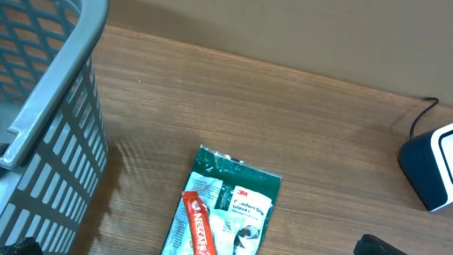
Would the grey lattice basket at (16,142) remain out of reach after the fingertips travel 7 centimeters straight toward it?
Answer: yes
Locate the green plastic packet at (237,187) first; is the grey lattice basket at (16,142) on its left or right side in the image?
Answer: left
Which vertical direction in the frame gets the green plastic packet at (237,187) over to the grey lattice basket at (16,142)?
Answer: up
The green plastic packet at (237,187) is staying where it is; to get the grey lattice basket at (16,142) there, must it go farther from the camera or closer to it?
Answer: farther
